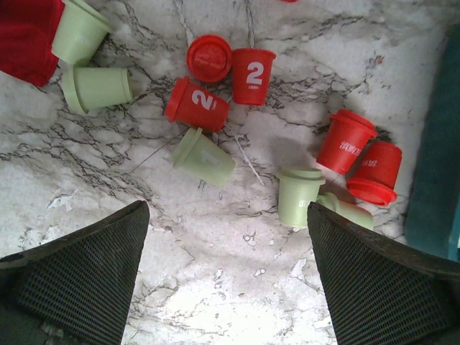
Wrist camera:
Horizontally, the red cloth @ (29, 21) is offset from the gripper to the left.
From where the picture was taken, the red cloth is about 21.2 cm away.
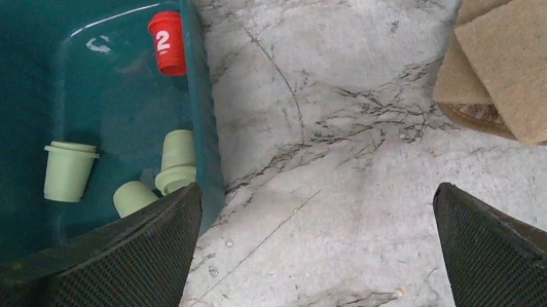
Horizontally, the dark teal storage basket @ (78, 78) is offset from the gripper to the left.
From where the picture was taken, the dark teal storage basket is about 35.1 cm away.
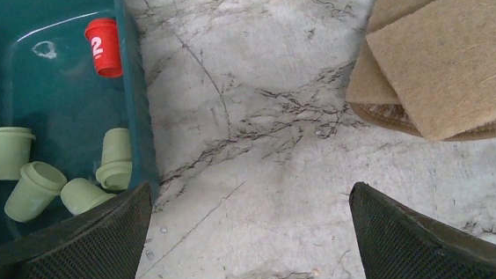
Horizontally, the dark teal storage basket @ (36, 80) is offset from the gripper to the left.
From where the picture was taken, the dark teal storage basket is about 32.9 cm away.
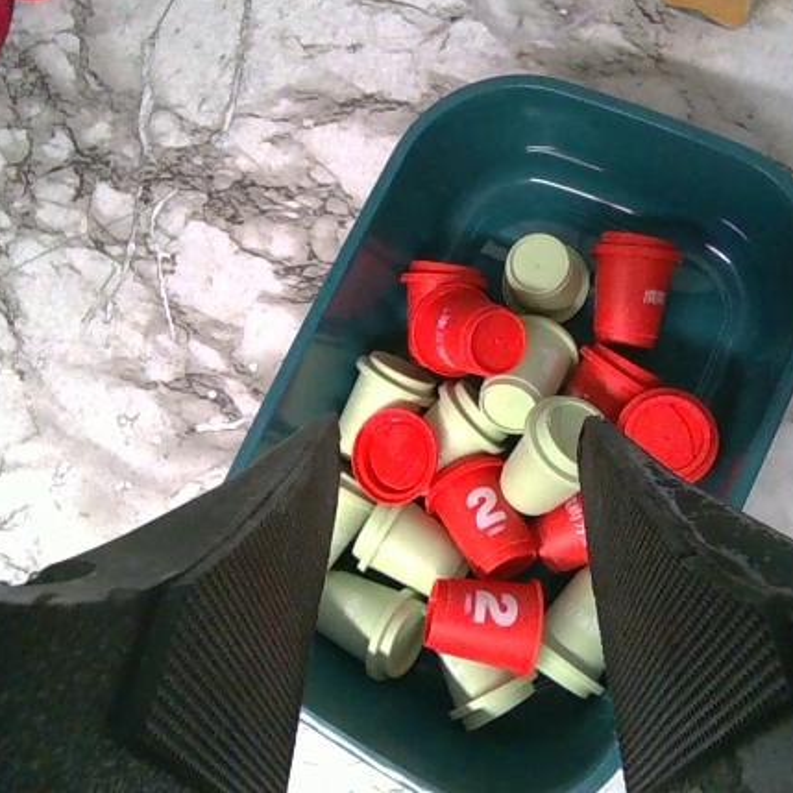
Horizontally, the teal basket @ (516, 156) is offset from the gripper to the right.
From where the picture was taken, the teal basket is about 31.6 cm away.
